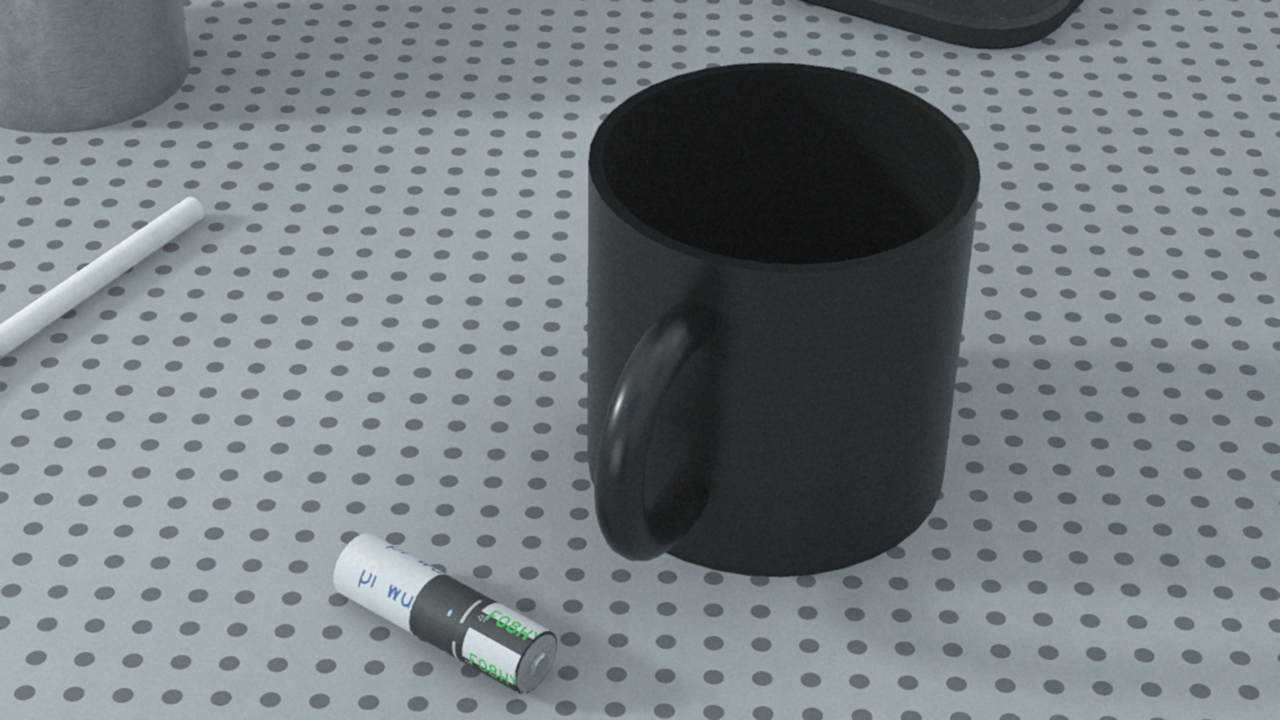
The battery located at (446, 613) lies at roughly four hundred seventy-nine millimetres from the camera.
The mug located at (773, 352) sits four hundred seventy-one millimetres from the camera.
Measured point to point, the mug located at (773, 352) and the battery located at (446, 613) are eighty-six millimetres apart.
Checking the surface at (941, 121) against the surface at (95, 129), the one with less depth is the surface at (941, 121).
